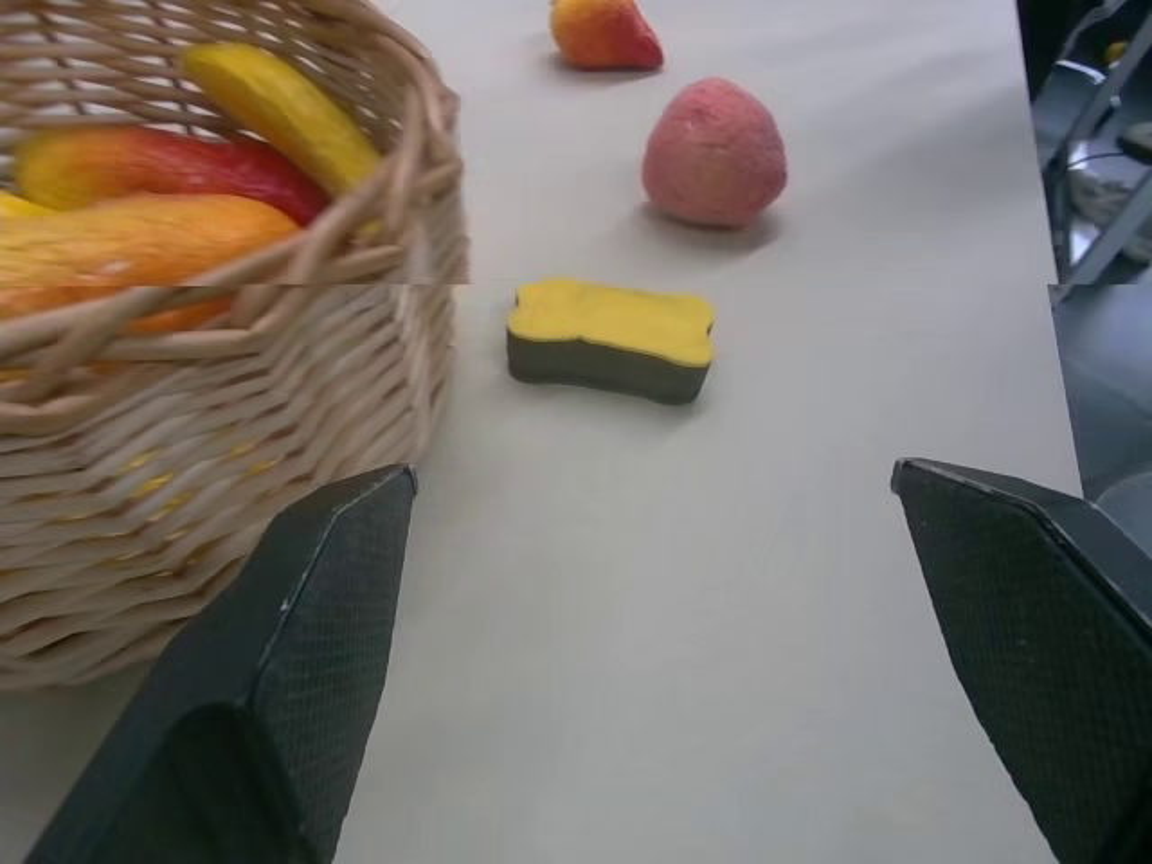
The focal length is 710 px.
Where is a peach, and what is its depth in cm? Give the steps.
Location: (713, 161)
Opposite edges: (656, 126), (782, 188)
Apparent size = √((782 - 656)² + (188 - 126)²) = 140 px
True size ≈ 6.1 cm
Distance = focal length × true size / apparent size = 710 × 6.1 / 140 = 30.9 cm
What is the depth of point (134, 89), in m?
0.251
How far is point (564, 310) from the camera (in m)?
0.253
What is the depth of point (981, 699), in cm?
8.0
